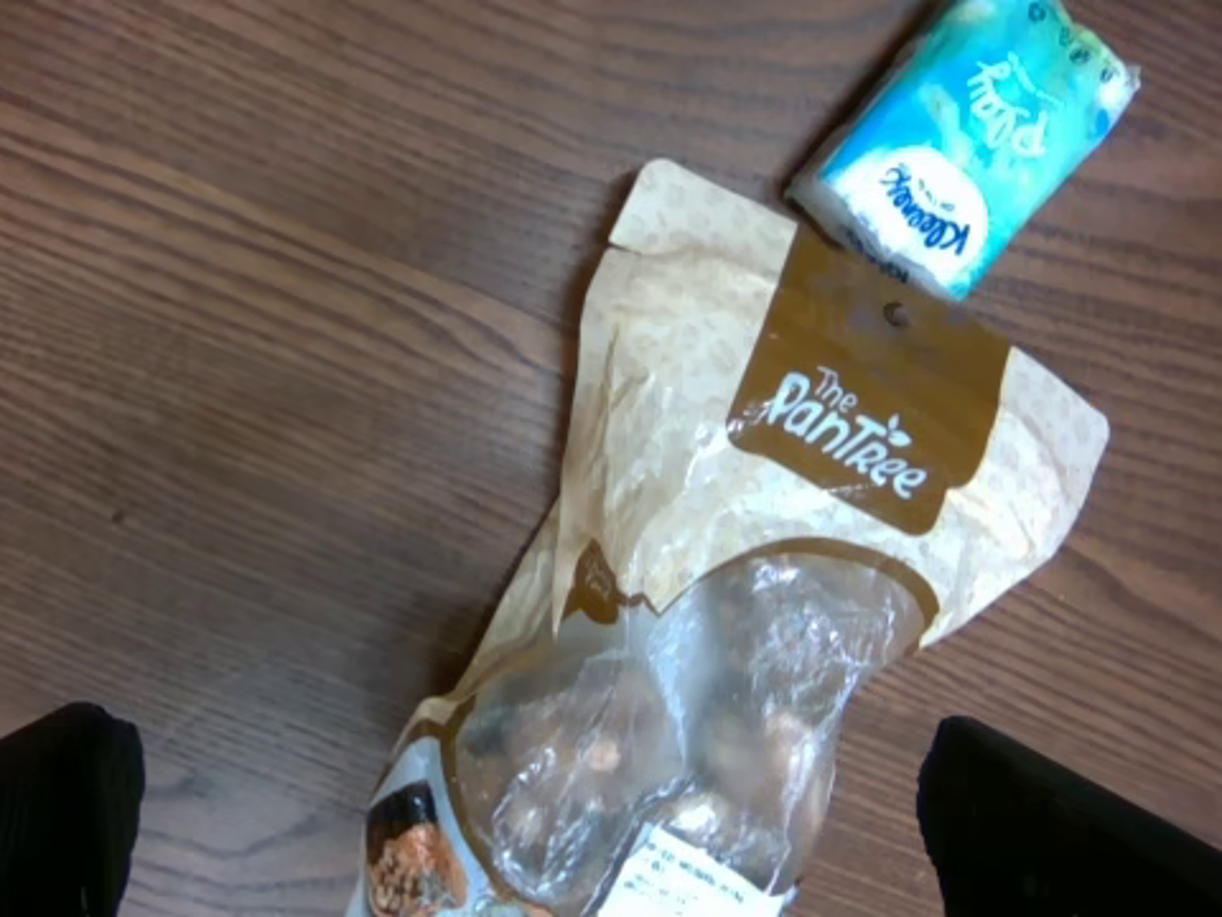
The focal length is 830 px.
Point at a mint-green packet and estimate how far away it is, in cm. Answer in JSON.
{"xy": [996, 105], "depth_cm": 20.7}
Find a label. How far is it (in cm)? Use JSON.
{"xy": [866, 398], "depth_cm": 20.4}
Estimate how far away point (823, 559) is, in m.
0.211
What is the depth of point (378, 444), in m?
0.237
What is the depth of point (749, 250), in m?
0.211
